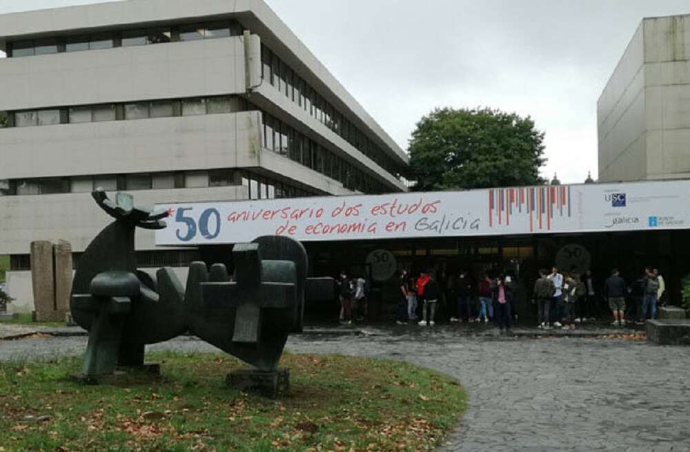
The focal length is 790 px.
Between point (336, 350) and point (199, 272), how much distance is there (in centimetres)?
837

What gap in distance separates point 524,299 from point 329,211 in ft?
28.2

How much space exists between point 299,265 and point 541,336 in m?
12.8

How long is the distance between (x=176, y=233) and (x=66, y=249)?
7106mm

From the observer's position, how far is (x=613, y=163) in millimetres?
45312

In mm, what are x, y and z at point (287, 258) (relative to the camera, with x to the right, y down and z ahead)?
(-777, 442, 10648)

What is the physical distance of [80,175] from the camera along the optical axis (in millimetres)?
39375

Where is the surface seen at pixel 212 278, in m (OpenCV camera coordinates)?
(-1.83, 0.73, 10.96)

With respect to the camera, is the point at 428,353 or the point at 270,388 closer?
the point at 270,388

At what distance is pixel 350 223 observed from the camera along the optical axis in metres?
25.5

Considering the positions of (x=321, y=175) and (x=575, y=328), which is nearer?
(x=575, y=328)

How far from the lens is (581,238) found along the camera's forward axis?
93.9 feet

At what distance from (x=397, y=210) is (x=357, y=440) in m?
17.4

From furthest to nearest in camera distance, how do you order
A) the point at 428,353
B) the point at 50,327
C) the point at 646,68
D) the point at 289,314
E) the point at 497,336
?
the point at 646,68, the point at 50,327, the point at 497,336, the point at 428,353, the point at 289,314

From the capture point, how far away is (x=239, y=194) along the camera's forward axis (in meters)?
37.1

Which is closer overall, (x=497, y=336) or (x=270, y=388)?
(x=270, y=388)

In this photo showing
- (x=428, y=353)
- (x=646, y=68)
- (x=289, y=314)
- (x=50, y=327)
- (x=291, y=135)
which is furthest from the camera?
(x=291, y=135)

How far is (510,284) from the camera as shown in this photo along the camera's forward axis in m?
23.5

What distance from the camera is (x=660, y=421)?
9445mm

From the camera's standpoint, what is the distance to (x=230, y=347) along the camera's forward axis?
420 inches

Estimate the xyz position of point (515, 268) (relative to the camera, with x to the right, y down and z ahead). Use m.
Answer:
(6.36, 1.59, 29.53)

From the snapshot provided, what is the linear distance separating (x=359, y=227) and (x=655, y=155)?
16.5 m

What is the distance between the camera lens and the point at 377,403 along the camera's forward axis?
10.3 m
